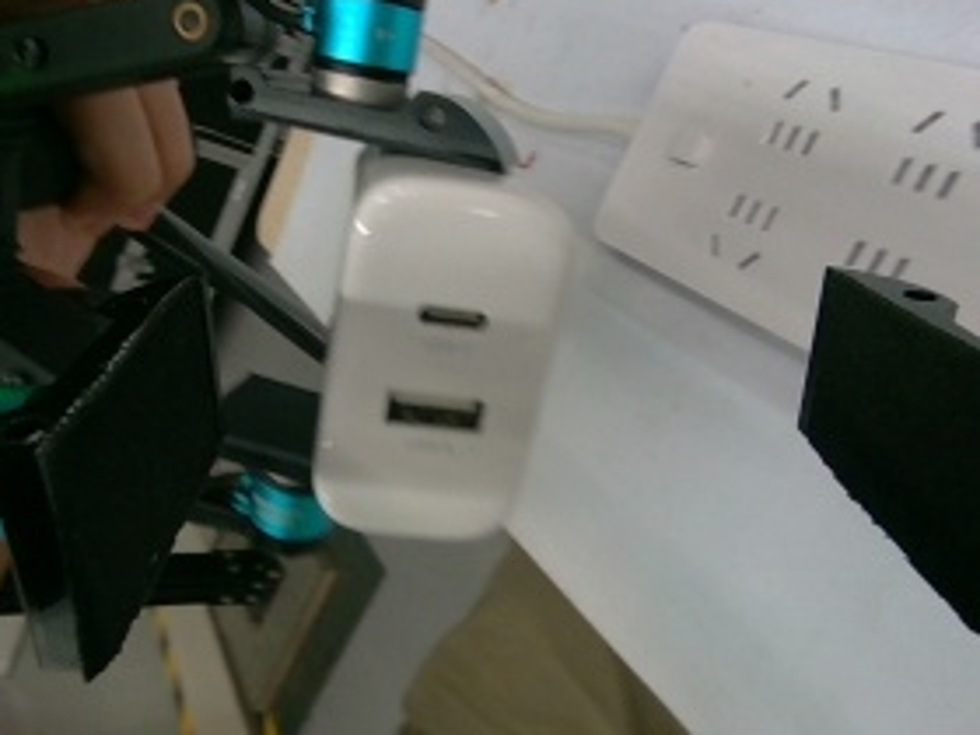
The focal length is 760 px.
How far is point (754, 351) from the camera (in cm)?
26.0
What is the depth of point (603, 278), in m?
0.316
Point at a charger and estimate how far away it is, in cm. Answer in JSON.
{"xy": [442, 351], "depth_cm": 9.2}
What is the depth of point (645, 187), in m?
0.272
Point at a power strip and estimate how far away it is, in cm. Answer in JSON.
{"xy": [918, 176], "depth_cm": 20.5}
